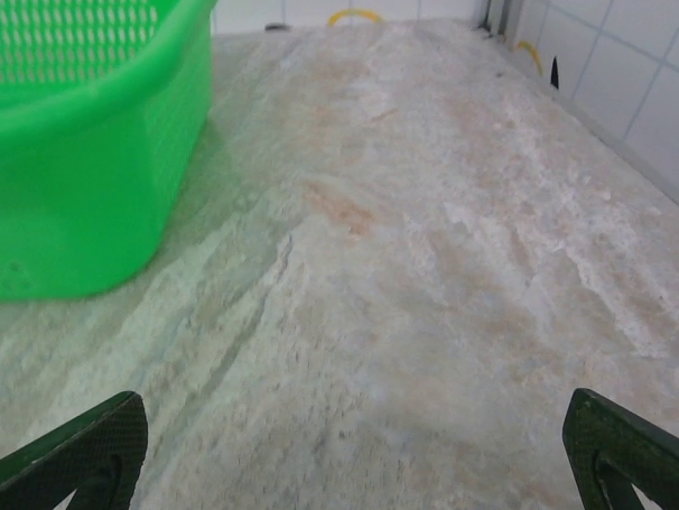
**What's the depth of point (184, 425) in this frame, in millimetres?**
152

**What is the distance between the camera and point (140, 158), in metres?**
0.168

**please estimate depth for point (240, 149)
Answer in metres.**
0.279

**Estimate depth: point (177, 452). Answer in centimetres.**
14.5

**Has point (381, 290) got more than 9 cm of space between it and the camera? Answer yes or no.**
Yes.

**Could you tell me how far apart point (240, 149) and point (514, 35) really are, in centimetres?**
38.0

